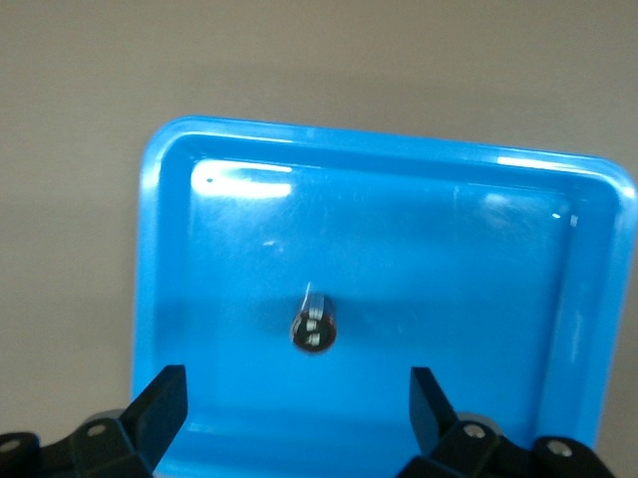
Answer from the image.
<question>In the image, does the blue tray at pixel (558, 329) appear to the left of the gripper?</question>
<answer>no</answer>
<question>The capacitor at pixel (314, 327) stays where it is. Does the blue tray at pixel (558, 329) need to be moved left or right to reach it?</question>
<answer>left</answer>
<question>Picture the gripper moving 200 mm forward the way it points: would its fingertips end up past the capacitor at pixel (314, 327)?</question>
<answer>yes</answer>
